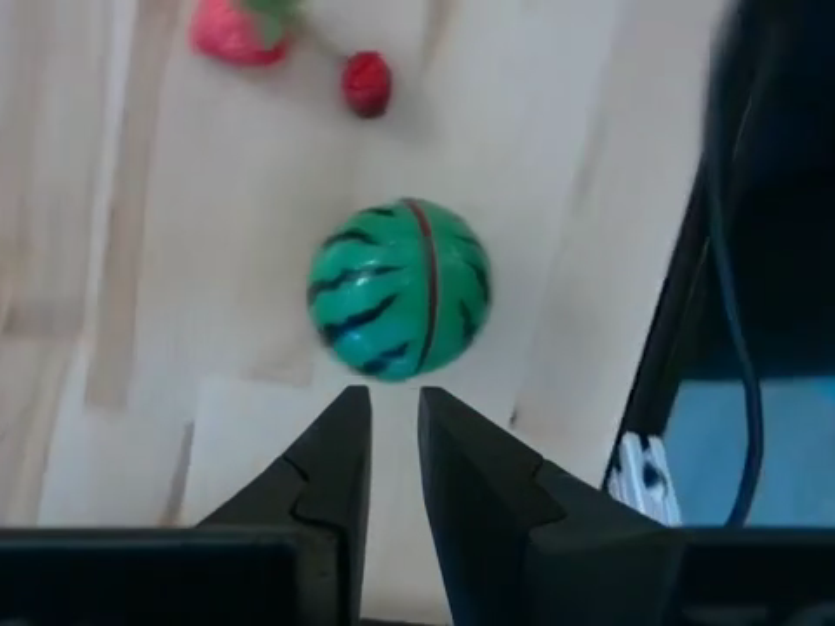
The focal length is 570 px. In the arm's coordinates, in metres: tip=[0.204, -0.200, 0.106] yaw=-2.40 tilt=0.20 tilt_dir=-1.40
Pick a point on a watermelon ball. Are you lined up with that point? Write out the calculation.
Watermelon ball: pixel (399, 289)
Spot straight below the gripper: (364, 345)
Error right in the image: about 0.010 m
Error up in the image: about 0.018 m
Image right, in the arm's axes = (cos(yaw), sin(yaw)) = (cos(-2.40), sin(-2.40)) = (-0.737, -0.675)
Image up, in the arm's axes = (-sin(yaw), cos(yaw)) = (0.675, -0.737)
Move = error right * image right + error up * image up = 0.010 * (-0.737, -0.675) + 0.018 * (0.675, -0.737) = (0.005, -0.020) m
New position = tip + move = (0.204, -0.200) + (0.005, -0.020) = (0.209, -0.220) m
Distance to move = sqrt(0.005^2 + (-0.020)^2) = 0.021 m
Lined up (within 0.02 m)? 0.021 >= 0.02, so no
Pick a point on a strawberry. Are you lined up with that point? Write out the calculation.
Strawberry: pixel (240, 28)
Spot straight below the gripper: (364, 345)
Error right in the image: about -0.035 m
Error up in the image: about 0.096 m
Image right, in the arm's axes = (cos(yaw), sin(yaw)) = (cos(-2.40), sin(-2.40)) = (-0.737, -0.675)
Image up, in the arm's axes = (-sin(yaw), cos(yaw)) = (0.675, -0.737)
Move = error right * image right + error up * image up = -0.035 * (-0.737, -0.675) + 0.096 * (0.675, -0.737) = (0.091, -0.047) m
New position = tip + move = (0.204, -0.200) + (0.091, -0.047) = (0.295, -0.247) m
Distance to move = sqrt(0.091^2 + (-0.047)^2) = 0.102 m
Lined up (within 0.02 m)? 0.102 >= 0.02, so no
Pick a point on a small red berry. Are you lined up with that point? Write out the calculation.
Small red berry: pixel (366, 79)
Spot straight below the gripper: (364, 345)
Error right in the image: about 0.005 m
Error up in the image: about 0.085 m
Image right, in the arm's axes = (cos(yaw), sin(yaw)) = (cos(-2.40), sin(-2.40)) = (-0.737, -0.675)
Image up, in the arm's axes = (-sin(yaw), cos(yaw)) = (0.675, -0.737)
Move = error right * image right + error up * image up = 0.005 * (-0.737, -0.675) + 0.085 * (0.675, -0.737) = (0.054, -0.066) m
New position = tip + move = (0.204, -0.200) + (0.054, -0.066) = (0.258, -0.266) m
Distance to move = sqrt(0.054^2 + (-0.066)^2) = 0.085 m
Lined up (within 0.02 m)? 0.085 >= 0.02, so no
